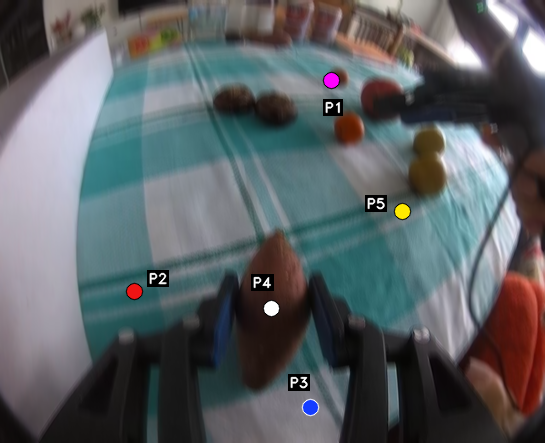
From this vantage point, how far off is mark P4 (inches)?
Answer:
3.5 inches.
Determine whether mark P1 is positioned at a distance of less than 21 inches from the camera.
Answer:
Yes.
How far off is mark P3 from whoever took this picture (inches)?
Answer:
4.1 inches.
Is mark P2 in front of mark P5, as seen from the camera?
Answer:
Yes.
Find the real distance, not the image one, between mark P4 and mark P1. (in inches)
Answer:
14.4 inches.
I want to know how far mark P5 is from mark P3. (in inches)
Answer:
7.4 inches.
